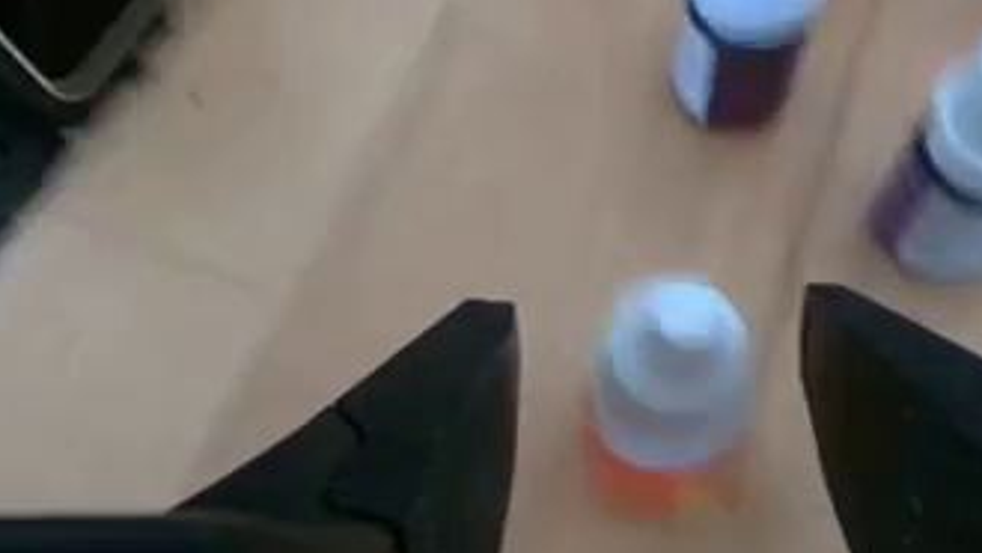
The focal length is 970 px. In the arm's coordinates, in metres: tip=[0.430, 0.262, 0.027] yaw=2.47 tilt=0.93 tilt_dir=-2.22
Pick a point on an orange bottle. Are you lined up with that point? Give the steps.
Orange bottle: at (668, 396)
Going straight down, the gripper lands at: (655, 399)
Offset right in the picture ≈ -0.002 m
Offset up in the picture ≈ -0.014 m
Picture right, in the arm's axes = (cos(yaw), sin(yaw)) = (cos(2.47), sin(2.47)) = (-0.783, 0.622)
Picture up, in the arm's axes = (-sin(yaw), cos(yaw)) = (-0.622, -0.783)
Move = offset right · picture right + offset up · picture up = -0.002 · (-0.783, 0.622) + (-0.014) · (-0.622, -0.783) = (0.010, 0.010) m
Target = tip + move = (0.430, 0.262) + (0.010, 0.010) = (0.440, 0.272) m
Distance to move = √(0.010² + 0.010²) = 0.014 m
Lined up (within 0.02 m)? 0.014 < 0.02, so yes
